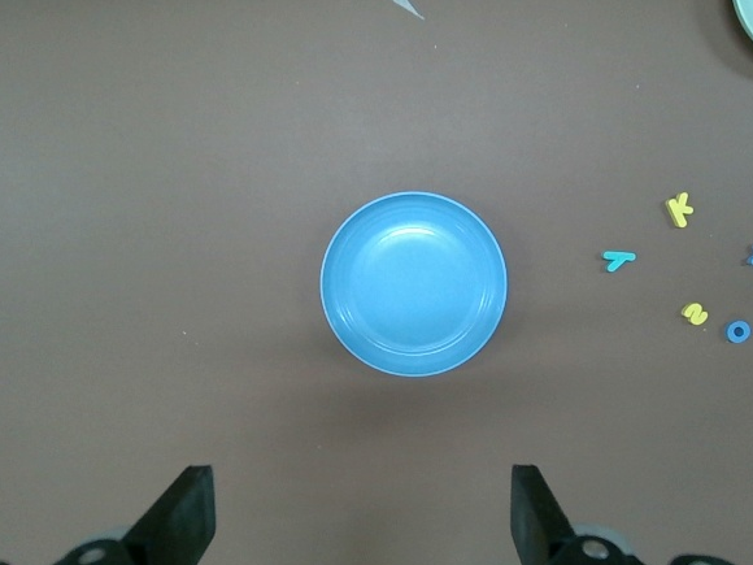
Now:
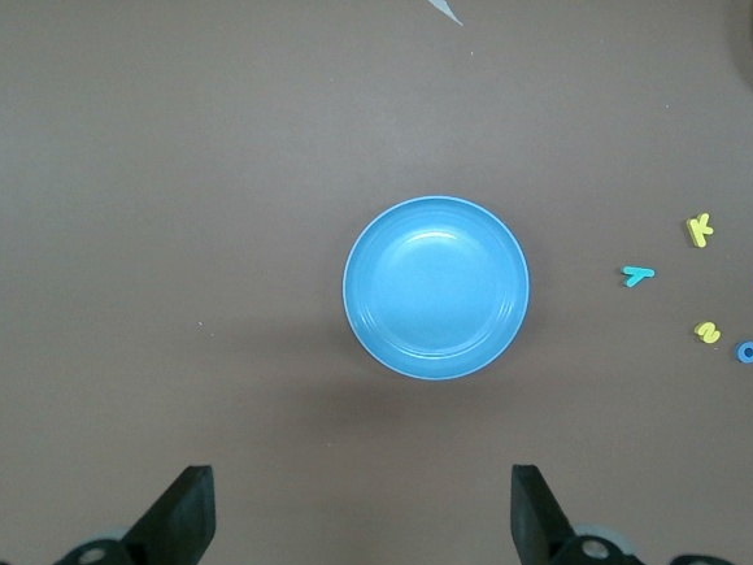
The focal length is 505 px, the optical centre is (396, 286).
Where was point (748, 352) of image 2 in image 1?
[738, 332]
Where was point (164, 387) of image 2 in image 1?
[152, 397]
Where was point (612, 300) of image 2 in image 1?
[594, 287]
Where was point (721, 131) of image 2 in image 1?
[695, 108]
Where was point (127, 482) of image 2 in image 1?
[123, 493]
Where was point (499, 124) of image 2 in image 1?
[467, 115]
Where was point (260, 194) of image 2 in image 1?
[234, 201]
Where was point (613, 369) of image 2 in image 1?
[600, 356]
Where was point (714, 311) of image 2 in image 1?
[700, 291]
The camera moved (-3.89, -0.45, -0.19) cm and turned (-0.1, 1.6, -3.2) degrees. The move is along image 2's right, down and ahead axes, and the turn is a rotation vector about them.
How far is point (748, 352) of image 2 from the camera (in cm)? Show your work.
In image 1: (738, 332)
Lens distortion: small
Without the rotation = (738, 332) rotated by (0.1, -1.6, 3.2) degrees = (715, 349)
Disparity in x = 715 − 748 = -33 px
Pixels from centre = 715 − 396 = 319 px
Depth = (focal length × move right − pixels from centre × move ahead) ÷ disparity = (505 × (-3.89) − 319 × (-0.19)) ÷ (-33) = (-1964.45 − (-60.61)) ÷ (-33) = -1903.84 ÷ (-33) = 57.7 cm
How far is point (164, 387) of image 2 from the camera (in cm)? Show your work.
In image 1: (152, 397)
Lens distortion: small
Without the rotation = (152, 397) rotated by (0.1, -1.6, 3.2) degrees = (129, 383)
Disparity in x = 129 − 164 = -35 px
Pixels from centre = 129 − 396 = -267 px
Depth = (focal length × move right − pixels from centre × move ahead) ÷ disparity = (505 × (-3.89) − (-267) × (-0.19)) ÷ (-35) = (-1964.45 − 50.73) ÷ (-35) = -2015.18 ÷ (-35) = 57.6 cm
